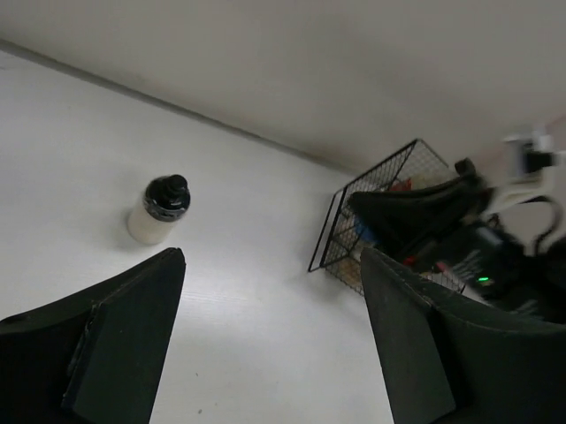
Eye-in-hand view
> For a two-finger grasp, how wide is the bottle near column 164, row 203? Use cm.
5.5
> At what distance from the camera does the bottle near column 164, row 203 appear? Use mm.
434
